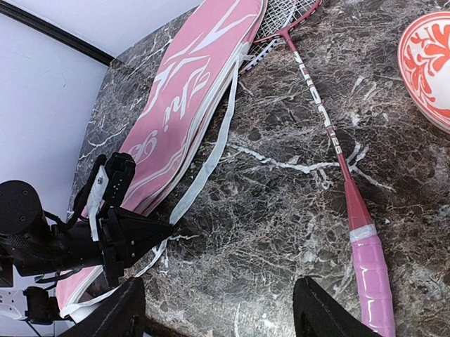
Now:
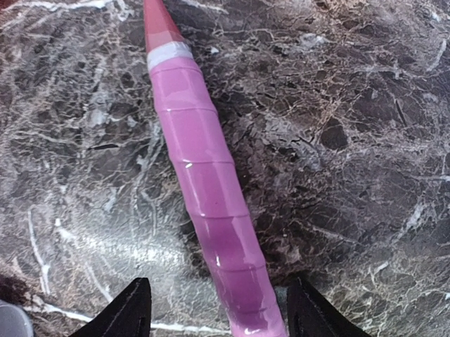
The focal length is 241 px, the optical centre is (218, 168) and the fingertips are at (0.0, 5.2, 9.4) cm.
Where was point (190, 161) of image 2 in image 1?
[370, 298]
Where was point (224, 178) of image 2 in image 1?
[385, 307]
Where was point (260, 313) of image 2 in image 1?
out of view
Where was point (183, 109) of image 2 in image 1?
[370, 270]
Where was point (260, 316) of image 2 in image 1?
out of view
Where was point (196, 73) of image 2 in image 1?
[379, 246]
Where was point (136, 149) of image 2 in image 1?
[334, 280]
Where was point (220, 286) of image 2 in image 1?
out of view
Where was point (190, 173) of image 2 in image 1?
[370, 304]
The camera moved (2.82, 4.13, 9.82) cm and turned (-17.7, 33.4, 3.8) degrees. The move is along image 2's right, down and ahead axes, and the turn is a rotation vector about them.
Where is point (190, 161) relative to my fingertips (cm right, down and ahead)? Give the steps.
Same point in image 1: (370, 298)
Lens distortion: too large to triangulate
Depth ≈ 10.1 cm
Right of the camera = (x - centre x) × depth / focal length = (190 - 218) × 10.1 / 241 = -1.2 cm
Down from the camera = (y - centre y) × depth / focal length = (161 - 168) × 10.1 / 241 = -0.3 cm
Offset = (right, down, depth) - fingertips = (-1.2, -0.3, 10.1) - (0.0, 5.2, 9.4) = (-1.2, -5.5, 0.7) cm
Would closing now pinch that exact spot? no
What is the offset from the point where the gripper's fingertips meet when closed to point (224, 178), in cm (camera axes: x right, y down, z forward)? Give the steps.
Same point in image 1: (385, 307)
Lens distortion: too large to triangulate
Depth ≈ 10.2 cm
Right of the camera = (x - centre x) × depth / focal length = (224 - 218) × 10.2 / 241 = 0.3 cm
Down from the camera = (y - centre y) × depth / focal length = (178 - 168) × 10.2 / 241 = 0.4 cm
Offset = (right, down, depth) - fingertips = (0.3, 0.4, 10.2) - (0.0, 5.2, 9.4) = (0.3, -4.8, 0.8) cm
Would closing now pinch that exact spot? no
